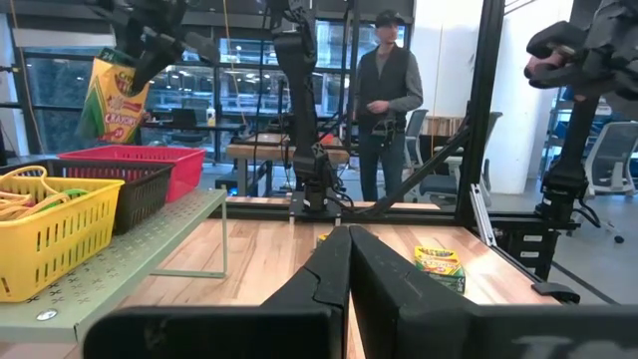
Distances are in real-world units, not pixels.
Distance (point x=189, y=95, point x=452, y=52): 305.8 cm
point x=470, y=254 distance to camera: 63.4 cm
farther from camera (point x=326, y=174 vs point x=189, y=95): point x=189, y=95
